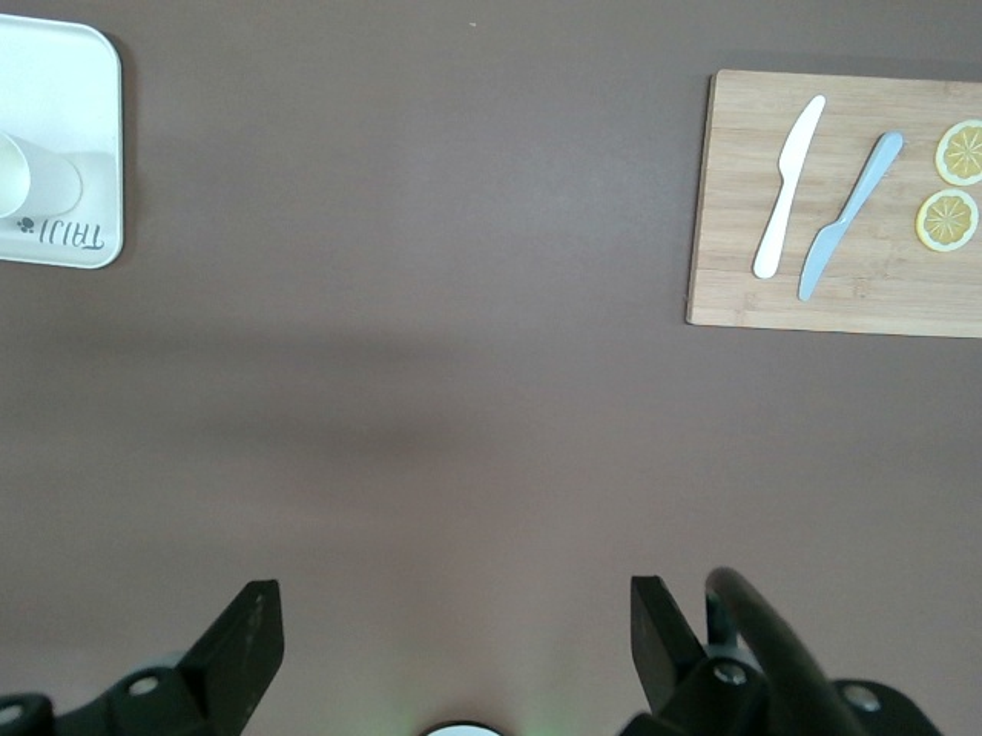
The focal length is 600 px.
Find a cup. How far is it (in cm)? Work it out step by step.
Pixel: (39, 183)
Endpoints: (40, 147), (40, 215)
Span in the image = 215 - 147 = 68 px
Real span ≈ 5.8 cm
Depth = focal length · real span / span in the image = 600 · 5.8 / 68 = 51.2 cm
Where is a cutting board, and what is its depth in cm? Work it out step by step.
Pixel: (887, 284)
Endpoints: (834, 330), (847, 77)
Span in the image = √((847 - 834)² + (330 - 77)²) = 253 px
Real span ≈ 23.8 cm
Depth = focal length · real span / span in the image = 600 · 23.8 / 253 = 56.4 cm
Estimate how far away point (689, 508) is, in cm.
63.9
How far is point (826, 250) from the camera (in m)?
0.576
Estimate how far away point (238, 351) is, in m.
0.602
